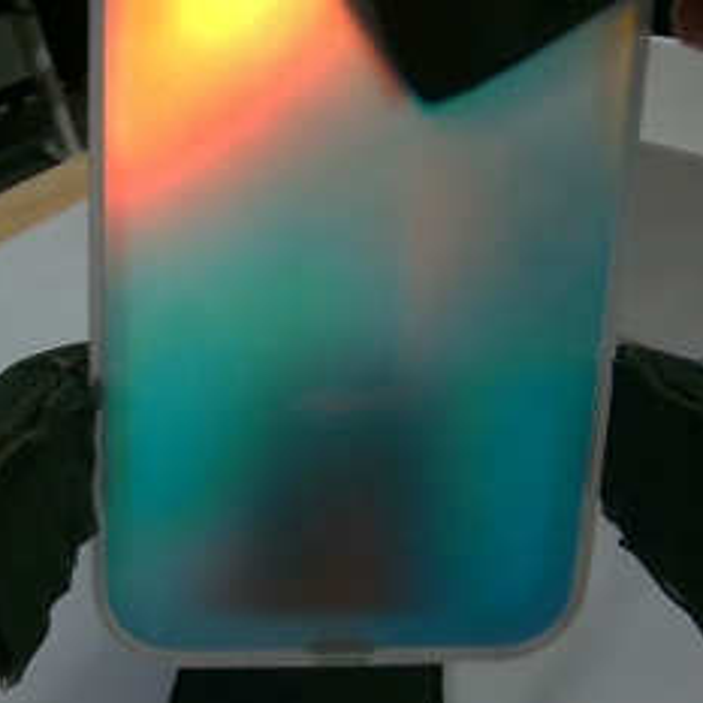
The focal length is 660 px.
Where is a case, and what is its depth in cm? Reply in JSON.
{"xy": [360, 348], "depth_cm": 9.1}
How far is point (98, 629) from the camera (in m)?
0.216
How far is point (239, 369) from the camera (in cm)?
9.2
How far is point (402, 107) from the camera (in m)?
0.082
